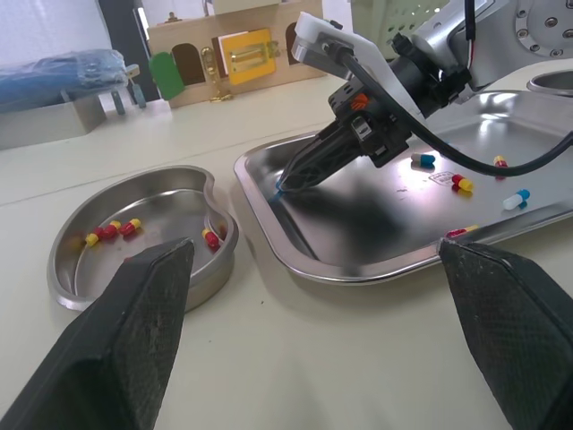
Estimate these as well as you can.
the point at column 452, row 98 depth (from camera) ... 23.5 centimetres
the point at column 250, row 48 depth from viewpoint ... 59.2 centimetres
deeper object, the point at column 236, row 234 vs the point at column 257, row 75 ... the point at column 257, row 75
